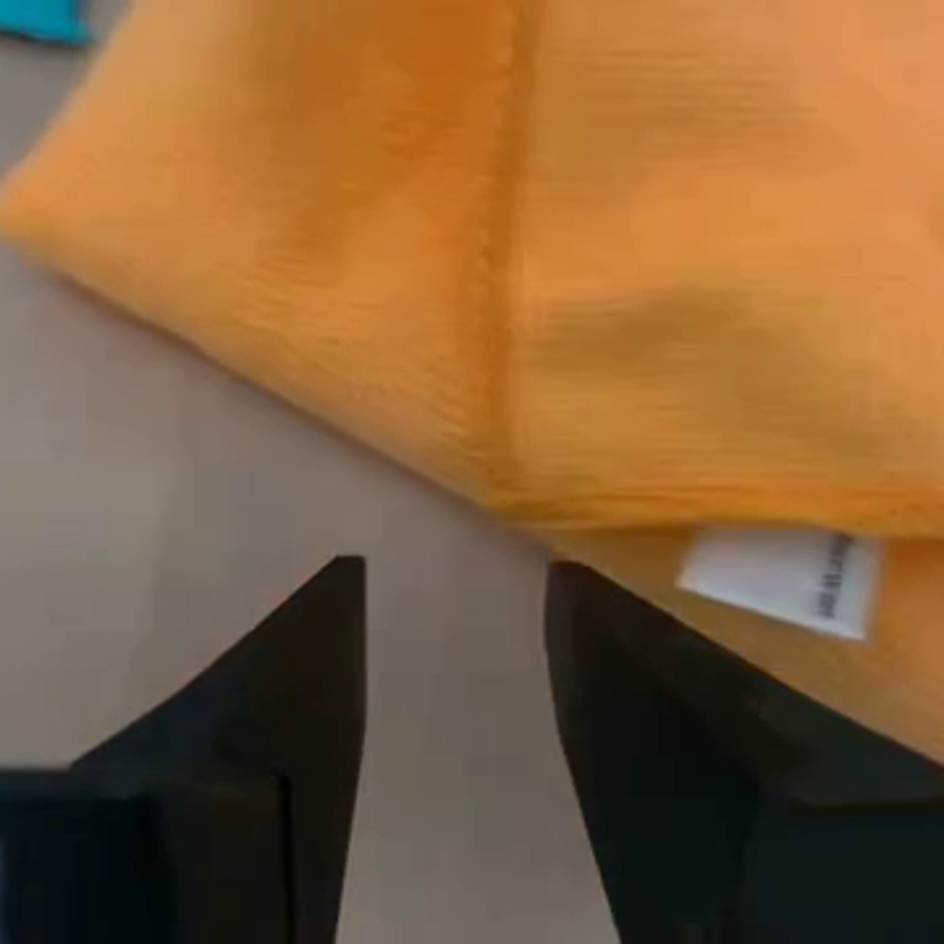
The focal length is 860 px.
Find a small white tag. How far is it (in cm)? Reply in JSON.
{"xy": [795, 575], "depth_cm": 11.3}
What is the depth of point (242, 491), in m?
0.135
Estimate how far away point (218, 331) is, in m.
0.131
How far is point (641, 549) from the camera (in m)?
0.119
